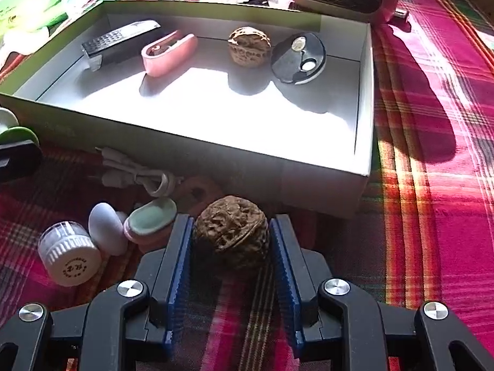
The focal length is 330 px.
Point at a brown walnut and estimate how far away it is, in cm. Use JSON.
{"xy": [231, 234], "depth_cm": 10.5}
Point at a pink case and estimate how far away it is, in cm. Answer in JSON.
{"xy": [151, 225], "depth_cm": 13.8}
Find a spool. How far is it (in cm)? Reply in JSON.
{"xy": [2, 128], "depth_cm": 15.2}
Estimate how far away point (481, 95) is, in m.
0.21
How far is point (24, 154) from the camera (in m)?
0.14
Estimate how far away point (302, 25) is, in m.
0.24
